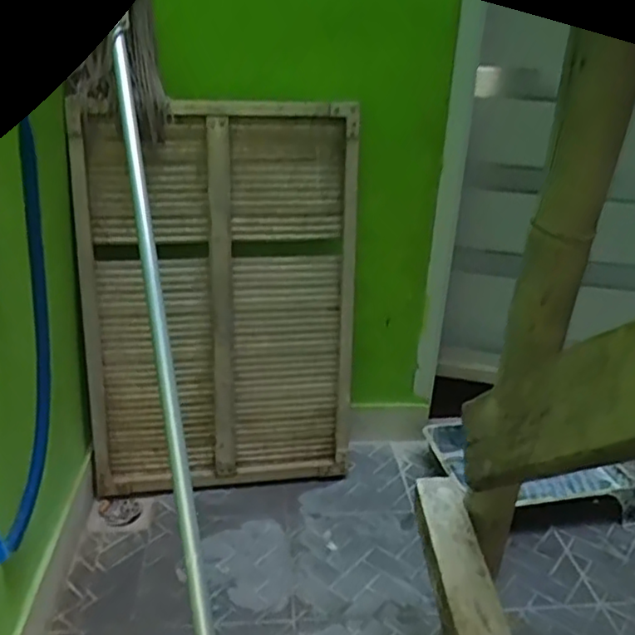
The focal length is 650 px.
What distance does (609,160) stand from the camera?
1.914 ft

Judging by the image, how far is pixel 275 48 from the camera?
1.480 m

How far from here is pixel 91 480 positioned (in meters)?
1.229

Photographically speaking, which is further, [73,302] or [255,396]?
[255,396]

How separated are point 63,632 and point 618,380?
892 mm

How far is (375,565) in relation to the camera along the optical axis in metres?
1.113

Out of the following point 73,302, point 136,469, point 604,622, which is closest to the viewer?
point 604,622

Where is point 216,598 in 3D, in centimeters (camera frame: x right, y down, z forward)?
(-16.4, 45.4, 105.5)

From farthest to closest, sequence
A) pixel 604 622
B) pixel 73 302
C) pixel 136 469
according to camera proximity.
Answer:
pixel 136 469 → pixel 73 302 → pixel 604 622

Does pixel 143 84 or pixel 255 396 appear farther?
pixel 255 396

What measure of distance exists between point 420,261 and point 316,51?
509 mm

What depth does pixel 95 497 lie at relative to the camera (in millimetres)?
1240

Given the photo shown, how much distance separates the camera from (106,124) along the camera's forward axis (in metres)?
1.061

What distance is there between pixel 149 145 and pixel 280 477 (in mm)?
679

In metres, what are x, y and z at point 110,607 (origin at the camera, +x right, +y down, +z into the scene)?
(-0.322, 0.452, 1.016)

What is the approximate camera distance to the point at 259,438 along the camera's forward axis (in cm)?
128.5

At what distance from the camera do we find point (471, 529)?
2.631ft

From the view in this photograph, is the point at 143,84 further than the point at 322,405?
No

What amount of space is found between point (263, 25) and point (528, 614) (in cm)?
129.2

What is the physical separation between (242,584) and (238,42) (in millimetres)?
1190

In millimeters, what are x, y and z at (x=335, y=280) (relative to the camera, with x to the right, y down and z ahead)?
(34, -69, 1223)

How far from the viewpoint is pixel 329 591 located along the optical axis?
1.065m

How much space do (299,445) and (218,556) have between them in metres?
0.273
